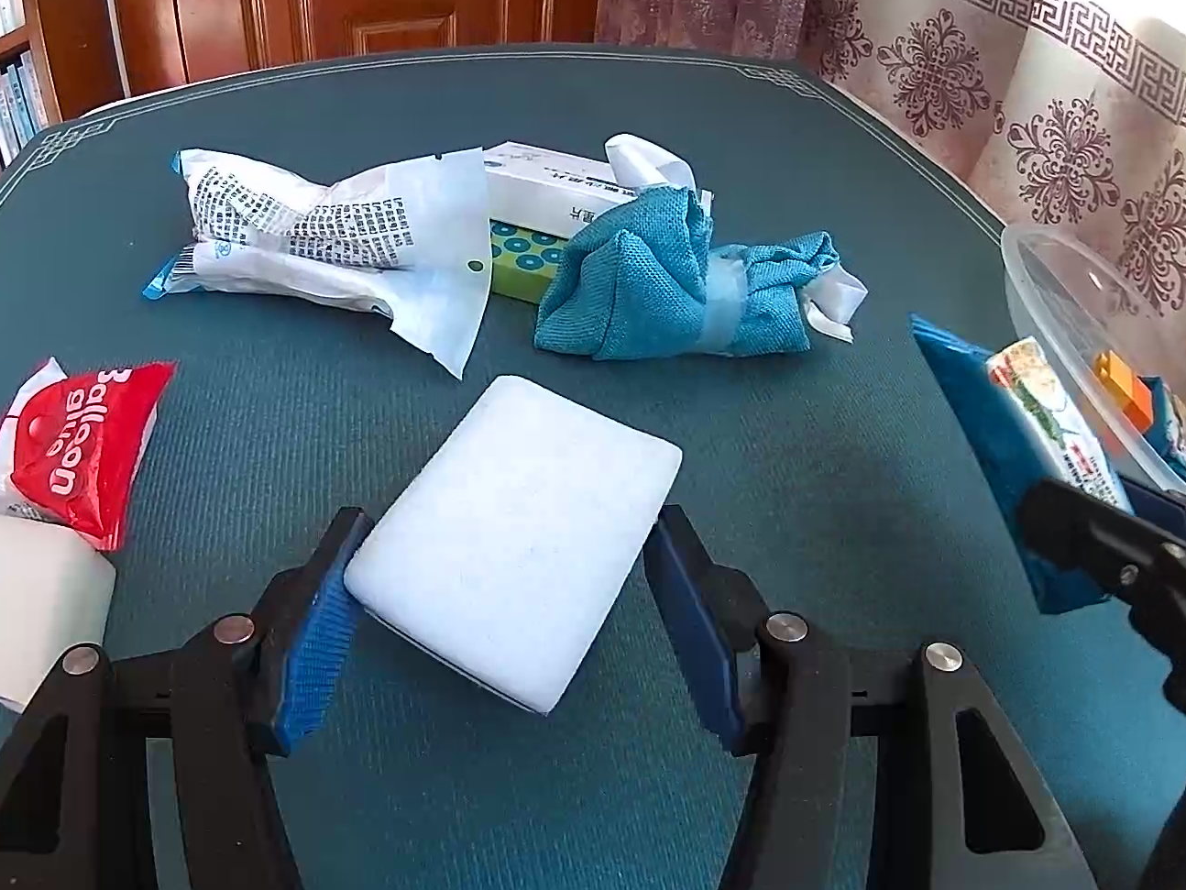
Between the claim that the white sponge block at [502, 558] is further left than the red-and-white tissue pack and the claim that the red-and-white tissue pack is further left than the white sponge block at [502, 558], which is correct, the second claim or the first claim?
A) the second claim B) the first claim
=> A)
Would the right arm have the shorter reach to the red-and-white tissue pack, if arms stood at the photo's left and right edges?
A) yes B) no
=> B)
